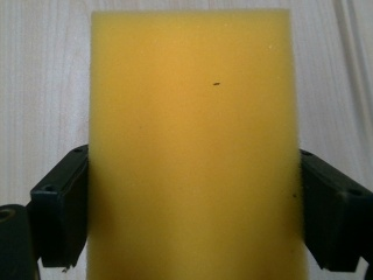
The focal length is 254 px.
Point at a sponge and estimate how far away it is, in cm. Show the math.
Location: (194, 140)
Edges: (90, 144), (297, 144)
Size in pixels = 297 - 90 = 207 px
Physical size ≈ 6.8 cm
Depth = focal length * physical size / size in pixels = 254 * 6.8 / 207 = 8.3 cm
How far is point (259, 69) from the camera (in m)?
0.082
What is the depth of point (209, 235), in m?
0.078
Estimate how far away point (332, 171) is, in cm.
7.5
